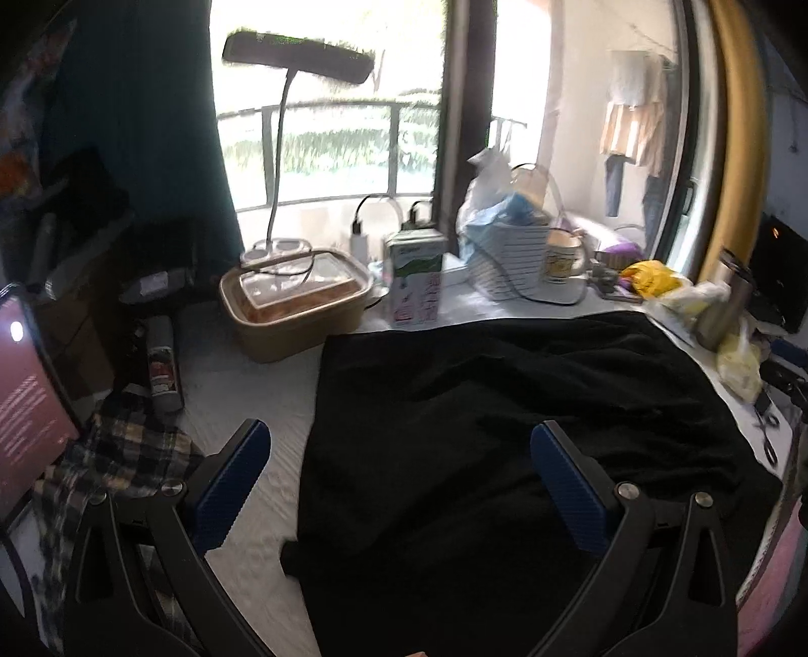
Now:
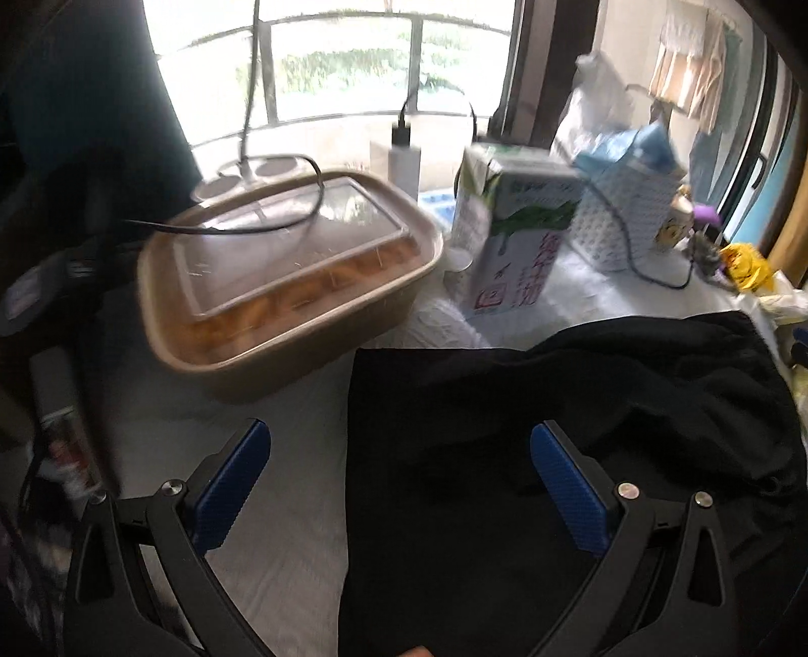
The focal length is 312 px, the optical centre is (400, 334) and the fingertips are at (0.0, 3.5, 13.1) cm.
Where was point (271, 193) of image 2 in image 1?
[284, 260]
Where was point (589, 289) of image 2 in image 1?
[480, 310]
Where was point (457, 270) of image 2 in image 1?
[378, 296]
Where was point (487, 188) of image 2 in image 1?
[390, 253]
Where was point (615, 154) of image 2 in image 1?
[488, 219]
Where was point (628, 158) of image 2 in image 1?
[496, 220]
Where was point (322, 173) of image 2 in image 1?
[313, 250]
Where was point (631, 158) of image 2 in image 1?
[497, 220]
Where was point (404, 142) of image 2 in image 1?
[358, 232]
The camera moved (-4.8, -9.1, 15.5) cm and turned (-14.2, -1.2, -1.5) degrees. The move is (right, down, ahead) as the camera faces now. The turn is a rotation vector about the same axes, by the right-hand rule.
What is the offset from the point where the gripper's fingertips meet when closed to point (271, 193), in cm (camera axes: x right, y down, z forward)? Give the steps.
In image 1: (284, 260)
Lens distortion: too large to triangulate
Depth ≈ 17.2 cm
Right of the camera ≈ -8.3 cm
Down from the camera ≈ -9.0 cm
From the fingertips = (right, down, depth) − fingertips = (-8.3, -9.0, 17.2) − (0.0, 3.5, 13.1) = (-8.3, -12.5, 4.1) cm
Between the fingers? no
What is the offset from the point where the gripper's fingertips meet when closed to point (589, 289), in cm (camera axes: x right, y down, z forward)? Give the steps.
In image 1: (480, 310)
Lens distortion: too large to triangulate
Depth ≈ 23.7 cm
Right of the camera ≈ 16.7 cm
Down from the camera ≈ -4.0 cm
From the fingertips = (right, down, depth) − fingertips = (16.7, -4.0, 23.7) − (0.0, 3.5, 13.1) = (16.7, -7.5, 10.6) cm
Between the fingers? no
